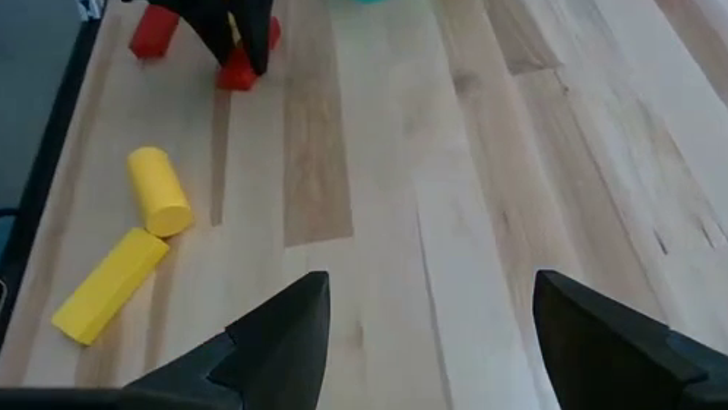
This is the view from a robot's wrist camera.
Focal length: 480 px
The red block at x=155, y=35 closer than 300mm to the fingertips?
Nope
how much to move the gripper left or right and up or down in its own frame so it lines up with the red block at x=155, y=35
Left 215mm / up 54mm
